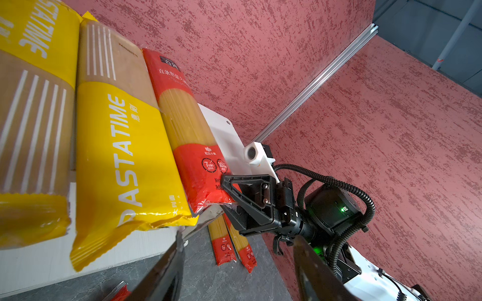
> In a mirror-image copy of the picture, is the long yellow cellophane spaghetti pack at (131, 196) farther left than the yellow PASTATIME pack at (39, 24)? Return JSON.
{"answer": "yes"}
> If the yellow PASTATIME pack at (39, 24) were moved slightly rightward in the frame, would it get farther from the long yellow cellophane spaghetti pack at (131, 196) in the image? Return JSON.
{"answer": "no"}
